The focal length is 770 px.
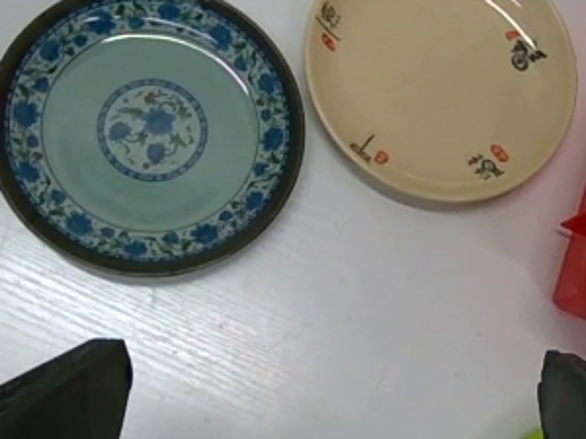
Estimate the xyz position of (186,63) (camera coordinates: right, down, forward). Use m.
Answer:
(-0.053, -0.079, 0.404)

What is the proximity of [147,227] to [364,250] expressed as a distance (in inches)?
4.29

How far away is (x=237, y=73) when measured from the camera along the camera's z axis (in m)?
0.404

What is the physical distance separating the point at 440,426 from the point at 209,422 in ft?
0.379

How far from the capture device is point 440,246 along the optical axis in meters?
0.401

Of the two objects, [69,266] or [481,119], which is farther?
[481,119]

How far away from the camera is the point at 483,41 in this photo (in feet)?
1.401

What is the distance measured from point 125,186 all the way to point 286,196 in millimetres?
79

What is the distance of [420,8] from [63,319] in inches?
9.78

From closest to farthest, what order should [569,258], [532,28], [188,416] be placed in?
[188,416]
[569,258]
[532,28]

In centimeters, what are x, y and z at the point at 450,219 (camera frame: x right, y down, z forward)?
(8.4, 0.0, 40.5)

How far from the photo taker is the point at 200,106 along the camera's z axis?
0.400 metres

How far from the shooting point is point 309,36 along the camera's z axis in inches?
15.78

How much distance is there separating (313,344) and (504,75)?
0.601 ft

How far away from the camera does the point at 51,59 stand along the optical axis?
0.391m

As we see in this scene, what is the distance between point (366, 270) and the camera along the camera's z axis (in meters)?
0.394

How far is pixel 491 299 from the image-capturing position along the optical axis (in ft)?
1.304

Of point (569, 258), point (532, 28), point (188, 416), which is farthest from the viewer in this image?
point (532, 28)

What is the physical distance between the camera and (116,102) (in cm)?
39.5

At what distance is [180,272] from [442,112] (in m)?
0.163

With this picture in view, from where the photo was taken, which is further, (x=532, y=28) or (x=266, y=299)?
(x=532, y=28)

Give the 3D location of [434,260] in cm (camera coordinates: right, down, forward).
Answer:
(7.5, 2.2, 39.9)
